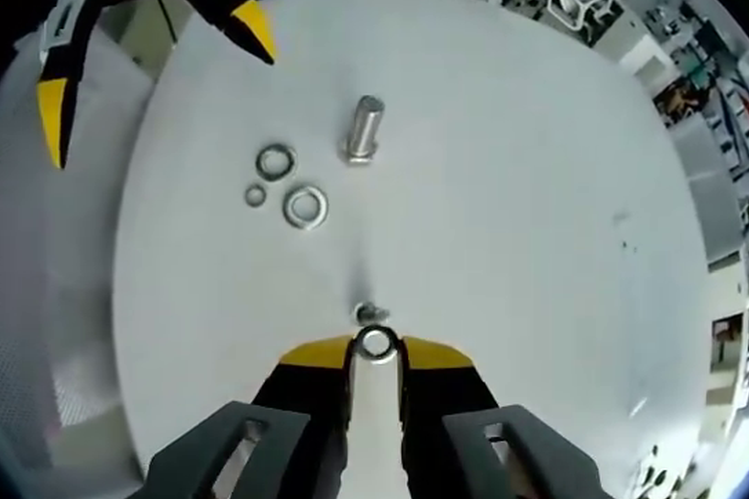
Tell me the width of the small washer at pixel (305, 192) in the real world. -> About 3.5 cm.
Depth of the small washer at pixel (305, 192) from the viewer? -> Roughly 23.3 cm from the viewpoint.
